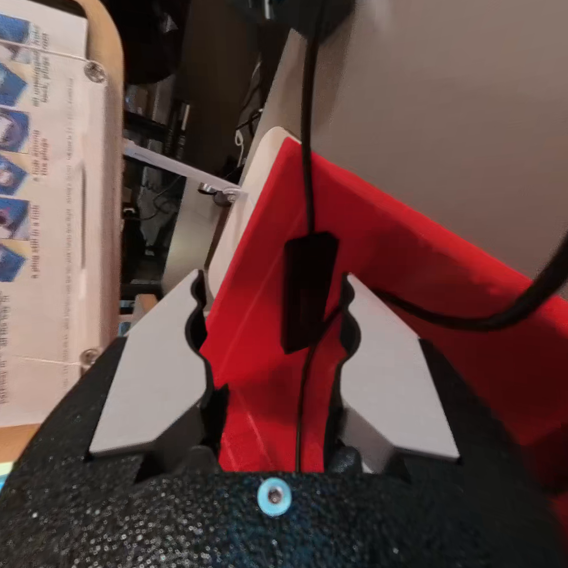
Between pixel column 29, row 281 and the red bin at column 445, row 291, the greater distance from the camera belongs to pixel column 29, row 281.
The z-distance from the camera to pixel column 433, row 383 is 7.6 cm.
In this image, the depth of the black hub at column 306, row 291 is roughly 17.9 cm.
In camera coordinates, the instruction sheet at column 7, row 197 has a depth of 18.2 cm.
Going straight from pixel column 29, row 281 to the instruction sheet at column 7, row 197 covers 5.6 cm.
